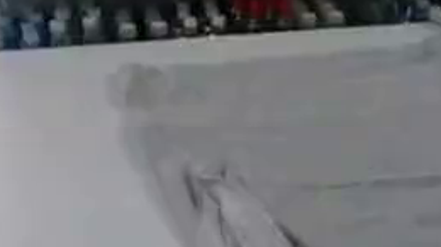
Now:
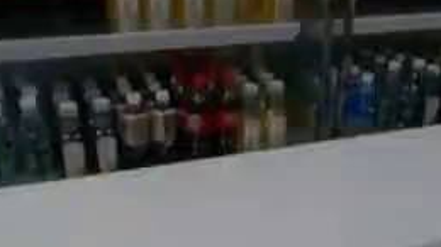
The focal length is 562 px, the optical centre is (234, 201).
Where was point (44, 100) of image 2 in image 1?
[107, 21]
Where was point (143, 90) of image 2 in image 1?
[200, 16]
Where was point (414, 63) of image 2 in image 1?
out of view
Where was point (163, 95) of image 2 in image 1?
[220, 21]
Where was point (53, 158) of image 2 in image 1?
hidden
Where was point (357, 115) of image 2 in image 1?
hidden
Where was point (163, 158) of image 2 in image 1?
hidden
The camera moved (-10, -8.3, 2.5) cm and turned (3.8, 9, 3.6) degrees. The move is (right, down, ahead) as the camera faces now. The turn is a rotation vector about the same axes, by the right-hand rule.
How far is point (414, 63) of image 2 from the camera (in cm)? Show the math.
Match in image 1: out of view, so can't triangulate
Depth ≈ 150.5 cm
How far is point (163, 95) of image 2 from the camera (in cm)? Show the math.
Match in image 1: (220, 21)
Lens distortion: small
Corrected for the turn = (220, 21) rotated by (-3.8, -9, -3.6) degrees = (122, 63)
Shift in x = 122 - 163 = -41 px
Pixels from centre = 122 - 234 = -112 px
Depth = (focal length * move right - pixels from centre * move ahead) / shift = (562 * (-10) - (-112) * 2.5) / (-41) = (-5620 - (-280)) / (-41) = -5340 / (-41) = 130.2 cm
